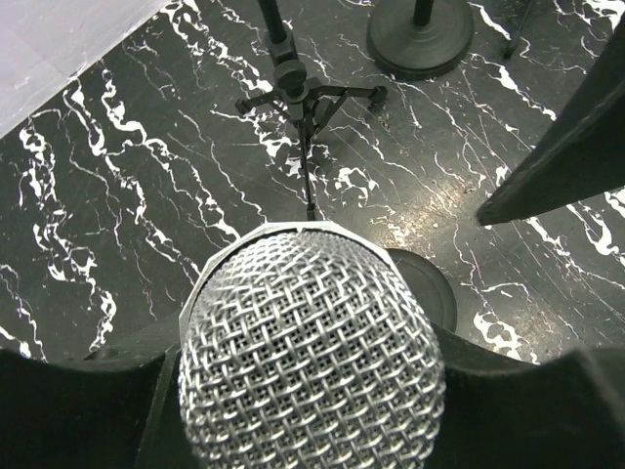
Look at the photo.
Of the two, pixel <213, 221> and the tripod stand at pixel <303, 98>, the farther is pixel <213, 221>.
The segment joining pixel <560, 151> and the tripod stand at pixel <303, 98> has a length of 8.5 inches.
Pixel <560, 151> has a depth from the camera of 5.0 inches.
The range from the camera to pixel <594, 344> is 13.1 inches.
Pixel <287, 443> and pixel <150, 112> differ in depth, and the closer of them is pixel <287, 443>.
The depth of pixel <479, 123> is 15.1 inches.
